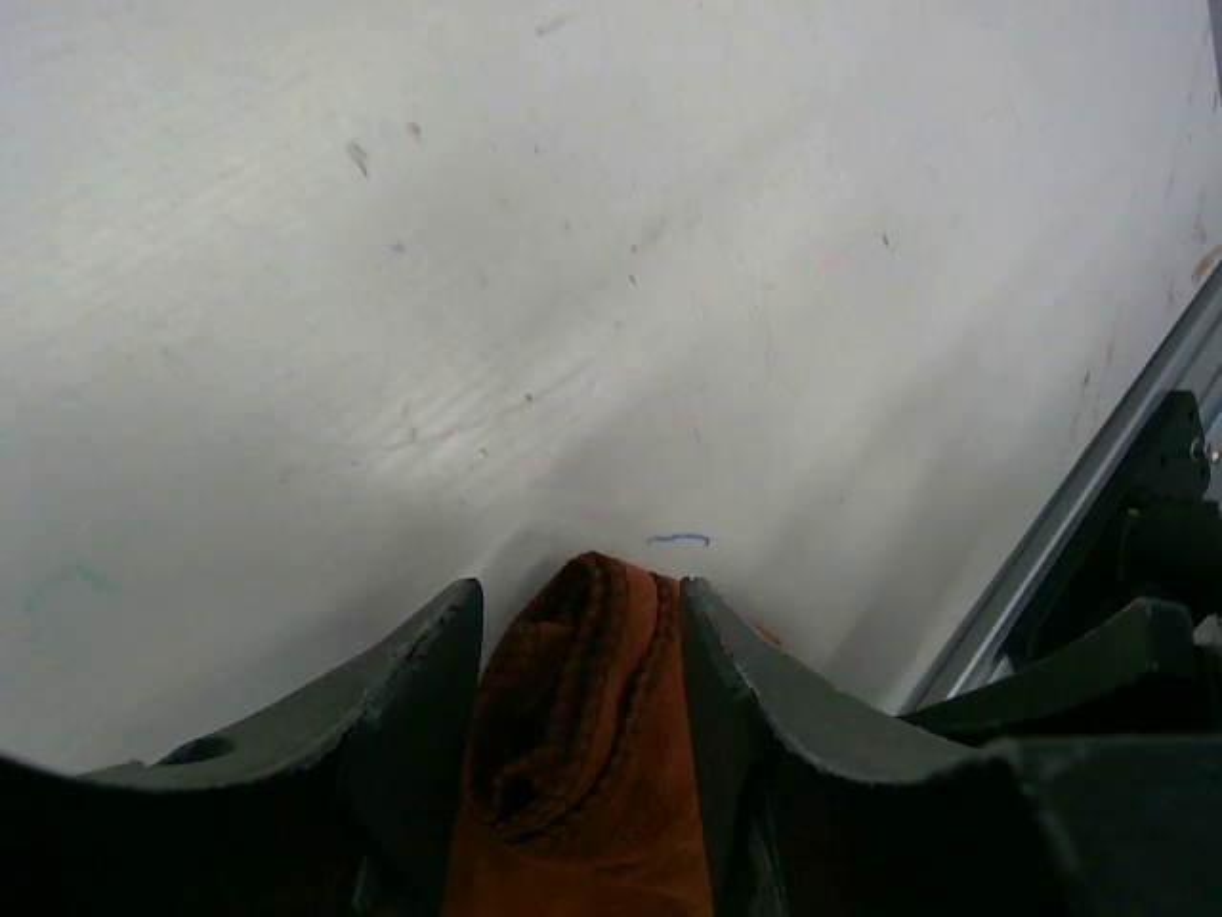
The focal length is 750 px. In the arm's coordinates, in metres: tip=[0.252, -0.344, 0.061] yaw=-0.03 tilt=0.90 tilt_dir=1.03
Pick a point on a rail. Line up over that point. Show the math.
Rail: pixel (1068, 514)
Where the gripper would land: (483, 544)
Error right in the picture: about 0.305 m
Error up in the picture: about -0.017 m, ignoring height (the point only appears above the landing spot because of the viewpoint)
Picture right, in the arm's axes = (cos(yaw), sin(yaw)) = (cos(-0.03), sin(-0.03)) = (1.000, -0.030)
Picture up, in the arm's axes = (-sin(yaw), cos(yaw)) = (0.030, 1.000)
Move = error right * picture right + error up * picture up = 0.305 * (1.000, -0.030) + (-0.017) * (0.030, 1.000) = (0.304, -0.026) m
Goal = tip + move = (0.252, -0.344) + (0.304, -0.026) = (0.556, -0.370) m
Distance to move = sqrt(0.304^2 + (-0.026)^2) = 0.305 m
Lined up before moving (within 0.02 m)? 0.305 >= 0.02, so no
